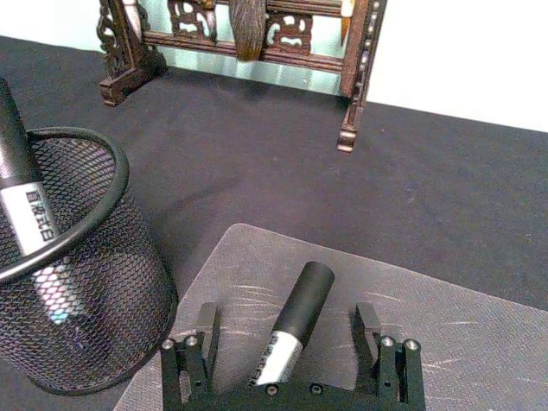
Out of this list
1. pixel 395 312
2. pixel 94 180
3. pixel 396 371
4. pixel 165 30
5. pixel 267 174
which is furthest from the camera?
pixel 165 30

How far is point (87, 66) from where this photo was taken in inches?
16.88

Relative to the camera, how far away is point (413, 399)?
11.7 cm

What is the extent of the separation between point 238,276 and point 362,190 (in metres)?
0.122

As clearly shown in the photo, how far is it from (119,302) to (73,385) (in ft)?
0.172

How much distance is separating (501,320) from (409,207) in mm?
94

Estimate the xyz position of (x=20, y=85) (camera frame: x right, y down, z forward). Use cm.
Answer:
(-29.7, -14.1, 39.3)

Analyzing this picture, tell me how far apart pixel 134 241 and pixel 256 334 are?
0.084m

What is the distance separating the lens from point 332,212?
0.250 metres

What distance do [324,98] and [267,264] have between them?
22.7cm

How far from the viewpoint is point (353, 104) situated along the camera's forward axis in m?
0.290

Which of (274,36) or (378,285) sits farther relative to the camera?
(274,36)

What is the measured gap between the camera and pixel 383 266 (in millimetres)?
216

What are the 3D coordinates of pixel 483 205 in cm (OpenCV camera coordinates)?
(15.8, 0.0, 25.6)

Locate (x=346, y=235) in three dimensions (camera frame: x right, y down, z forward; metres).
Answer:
(0.050, 0.021, 0.235)

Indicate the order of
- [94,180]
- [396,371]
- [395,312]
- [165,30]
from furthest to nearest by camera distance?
[165,30]
[395,312]
[94,180]
[396,371]

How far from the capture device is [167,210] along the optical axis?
252 mm

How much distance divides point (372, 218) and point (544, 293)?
0.109 metres

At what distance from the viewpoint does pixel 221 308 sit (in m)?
0.195

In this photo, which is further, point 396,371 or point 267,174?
point 267,174

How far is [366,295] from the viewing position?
20.0 centimetres

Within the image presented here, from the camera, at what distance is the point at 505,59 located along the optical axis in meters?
0.299
